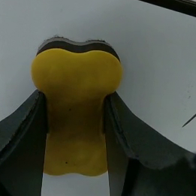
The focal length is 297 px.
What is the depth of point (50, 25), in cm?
13.8
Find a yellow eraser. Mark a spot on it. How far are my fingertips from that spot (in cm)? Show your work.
Where the fingertips would meet: at (77, 96), depth ≈ 14.9 cm
Yellow eraser: at (76, 71), depth ≈ 13.1 cm
Forward = object depth - fingertip depth = 13.1 - 14.9 = -1.8 cm
Right of the fingertips ≈ 0.0 cm
Down from the fingertips ≈ -1.3 cm
Total distance = sqrt(forward^2 + right^2 + down^2) = sqrt((-1.8)^2 + 0.0^2 + (-1.3)^2) = 2.2 cm
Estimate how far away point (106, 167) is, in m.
0.09
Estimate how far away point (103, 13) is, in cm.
13.5
